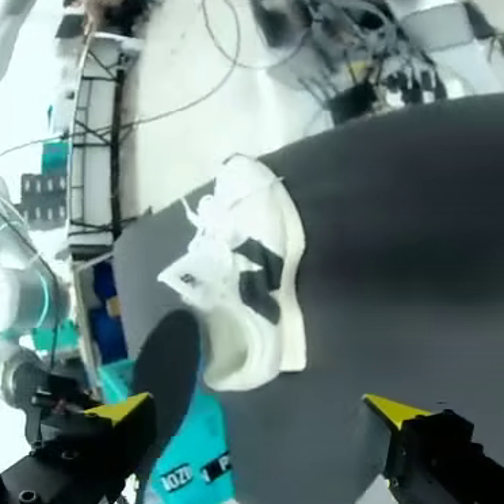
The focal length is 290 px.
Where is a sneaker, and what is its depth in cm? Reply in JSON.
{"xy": [235, 274], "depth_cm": 30.6}
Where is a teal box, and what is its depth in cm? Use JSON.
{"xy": [193, 480], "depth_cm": 48.0}
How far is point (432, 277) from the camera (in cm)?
23.2
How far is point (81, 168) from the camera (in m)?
2.57
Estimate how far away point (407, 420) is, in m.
0.07
